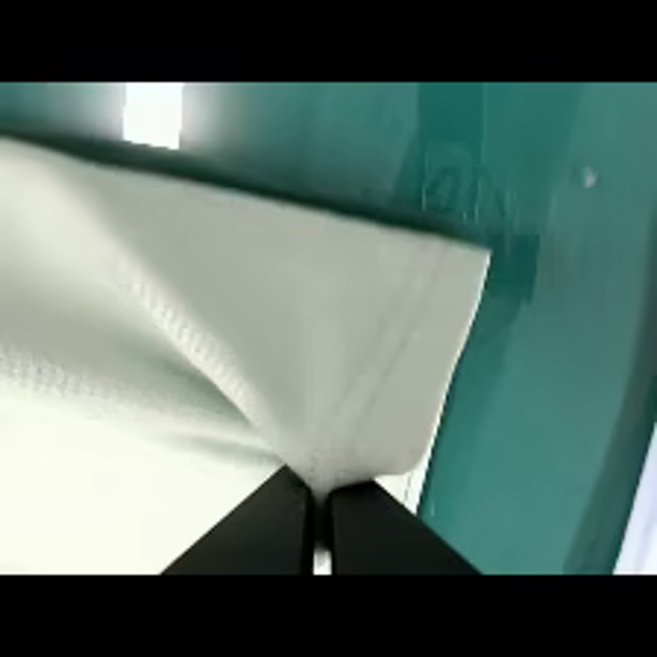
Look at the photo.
real distance point (250,538) to point (450,549) (centimeters): 3.4
point (368,508) depth (from camera) (centimeters): 12.9
sensor-to-point (423,535) distance (centimeters): 11.7
3D dist point (368,508) to point (283,494) (centimeters): 1.8
